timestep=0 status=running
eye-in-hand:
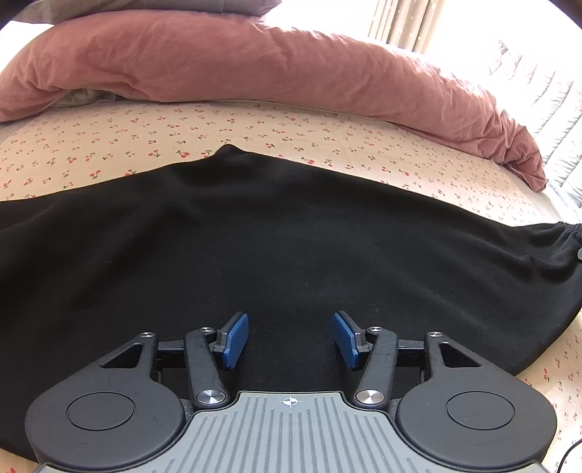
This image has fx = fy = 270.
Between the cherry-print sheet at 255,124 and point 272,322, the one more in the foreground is point 272,322.
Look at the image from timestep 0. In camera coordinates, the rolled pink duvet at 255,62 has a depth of 36 cm.
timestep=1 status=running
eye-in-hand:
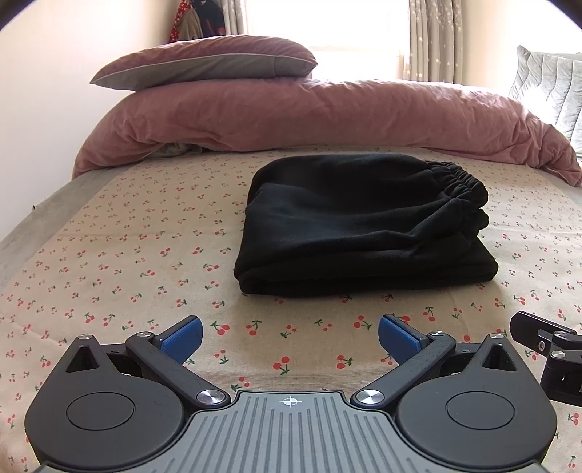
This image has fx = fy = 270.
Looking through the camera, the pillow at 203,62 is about 57 cm away.
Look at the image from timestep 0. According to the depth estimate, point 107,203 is 18 cm from the camera.
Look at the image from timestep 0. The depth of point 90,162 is 25 cm.
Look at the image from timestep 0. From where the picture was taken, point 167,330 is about 14 cm away.
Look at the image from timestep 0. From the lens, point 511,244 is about 31 cm away.
